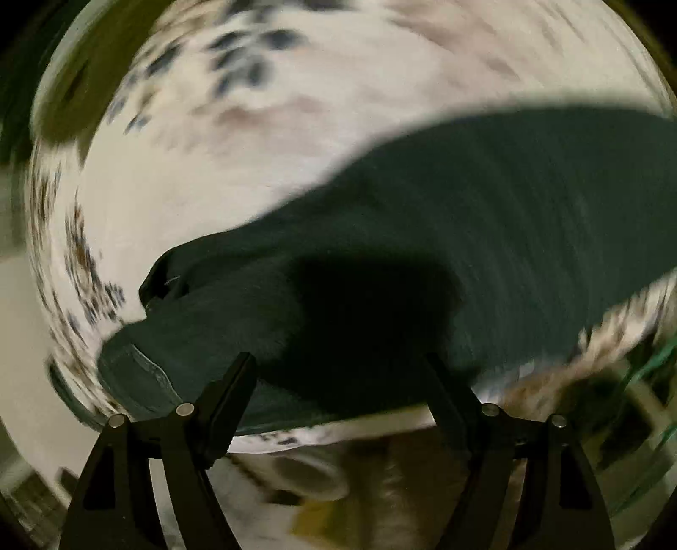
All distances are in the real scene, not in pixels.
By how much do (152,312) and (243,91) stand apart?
0.22 metres

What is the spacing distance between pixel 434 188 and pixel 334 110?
0.254 feet

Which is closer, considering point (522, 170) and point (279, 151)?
point (522, 170)

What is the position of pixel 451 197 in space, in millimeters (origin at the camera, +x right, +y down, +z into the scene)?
(68, -53, 136)

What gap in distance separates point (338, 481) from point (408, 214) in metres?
0.64

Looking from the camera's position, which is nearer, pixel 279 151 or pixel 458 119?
pixel 458 119

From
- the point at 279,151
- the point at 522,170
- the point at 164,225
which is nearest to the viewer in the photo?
the point at 522,170

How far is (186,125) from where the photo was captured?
15.1cm

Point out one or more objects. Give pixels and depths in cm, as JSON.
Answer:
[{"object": "pants", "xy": [422, 254], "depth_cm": 14.8}]

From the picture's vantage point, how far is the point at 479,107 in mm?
112

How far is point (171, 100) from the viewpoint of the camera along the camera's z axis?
143 millimetres

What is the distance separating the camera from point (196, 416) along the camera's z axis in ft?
0.24

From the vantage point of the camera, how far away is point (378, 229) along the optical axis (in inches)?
5.90

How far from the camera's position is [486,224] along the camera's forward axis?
134 mm

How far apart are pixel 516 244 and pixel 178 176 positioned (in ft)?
0.83

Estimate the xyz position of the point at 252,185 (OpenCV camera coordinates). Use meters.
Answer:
(-0.058, -0.070, 0.164)

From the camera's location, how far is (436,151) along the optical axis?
0.13m

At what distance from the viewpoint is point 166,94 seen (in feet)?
0.47
